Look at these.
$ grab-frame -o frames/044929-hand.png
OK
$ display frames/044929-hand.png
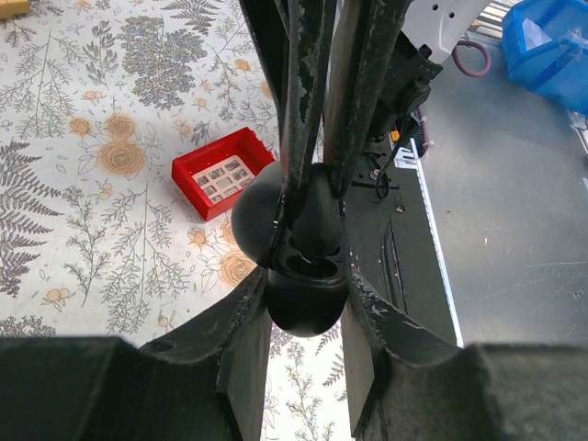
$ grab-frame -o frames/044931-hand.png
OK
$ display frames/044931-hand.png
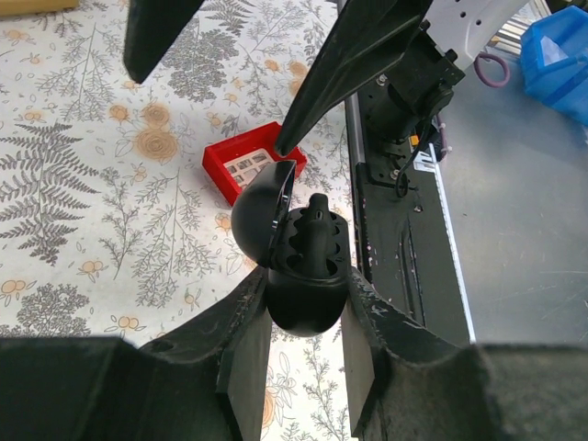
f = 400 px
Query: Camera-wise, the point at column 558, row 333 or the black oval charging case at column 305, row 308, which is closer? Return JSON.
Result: {"answer": "black oval charging case at column 305, row 308"}
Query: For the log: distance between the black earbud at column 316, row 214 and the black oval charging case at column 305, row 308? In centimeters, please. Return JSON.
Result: {"answer_cm": 3.3}
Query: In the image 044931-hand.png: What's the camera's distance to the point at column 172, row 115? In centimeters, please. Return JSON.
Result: {"answer_cm": 46.7}
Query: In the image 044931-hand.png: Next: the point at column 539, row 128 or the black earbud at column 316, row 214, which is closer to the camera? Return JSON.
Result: {"answer": "black earbud at column 316, row 214"}
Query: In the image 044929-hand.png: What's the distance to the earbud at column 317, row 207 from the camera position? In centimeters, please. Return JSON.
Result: {"answer_cm": 10.0}
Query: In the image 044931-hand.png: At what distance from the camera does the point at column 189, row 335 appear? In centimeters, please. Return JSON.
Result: {"answer_cm": 8.1}
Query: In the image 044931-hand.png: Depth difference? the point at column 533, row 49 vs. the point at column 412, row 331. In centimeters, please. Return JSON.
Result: {"answer_cm": 64.7}
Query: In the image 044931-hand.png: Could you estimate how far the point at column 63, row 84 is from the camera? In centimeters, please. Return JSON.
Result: {"answer_cm": 44.4}
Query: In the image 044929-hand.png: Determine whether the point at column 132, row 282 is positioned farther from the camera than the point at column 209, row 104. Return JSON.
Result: {"answer": false}
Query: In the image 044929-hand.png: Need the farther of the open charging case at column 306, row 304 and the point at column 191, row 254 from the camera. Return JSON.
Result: {"answer": "point at column 191, row 254"}
